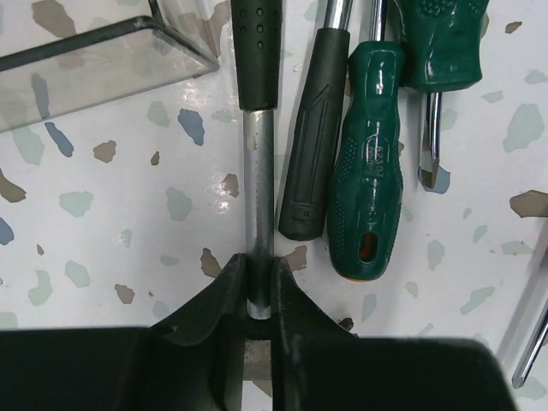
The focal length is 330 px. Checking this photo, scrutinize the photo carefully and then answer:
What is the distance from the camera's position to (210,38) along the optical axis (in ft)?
0.427

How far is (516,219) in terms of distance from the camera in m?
0.144

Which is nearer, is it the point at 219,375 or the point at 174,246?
the point at 219,375

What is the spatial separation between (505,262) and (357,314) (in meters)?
0.070

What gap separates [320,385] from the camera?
3.2 cm

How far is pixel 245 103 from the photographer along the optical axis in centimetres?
12.4

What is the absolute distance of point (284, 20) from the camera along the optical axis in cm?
12.8

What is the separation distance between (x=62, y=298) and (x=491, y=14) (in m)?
0.221

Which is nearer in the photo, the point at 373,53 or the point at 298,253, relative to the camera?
the point at 373,53

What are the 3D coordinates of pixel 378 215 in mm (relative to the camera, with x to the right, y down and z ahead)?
(35, 3, 120)

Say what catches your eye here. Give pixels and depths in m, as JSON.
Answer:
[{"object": "green screwdriver", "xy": [369, 171], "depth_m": 0.119}]

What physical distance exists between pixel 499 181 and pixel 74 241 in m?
0.189

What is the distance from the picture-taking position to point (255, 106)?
12.3 centimetres

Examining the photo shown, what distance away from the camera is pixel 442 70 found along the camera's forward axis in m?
0.113

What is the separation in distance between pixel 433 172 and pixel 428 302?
6.2cm

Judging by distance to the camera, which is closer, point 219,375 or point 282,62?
point 219,375

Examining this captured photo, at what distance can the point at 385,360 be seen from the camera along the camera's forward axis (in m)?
0.032

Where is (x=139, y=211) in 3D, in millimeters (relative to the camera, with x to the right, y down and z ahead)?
(-62, 2, 147)
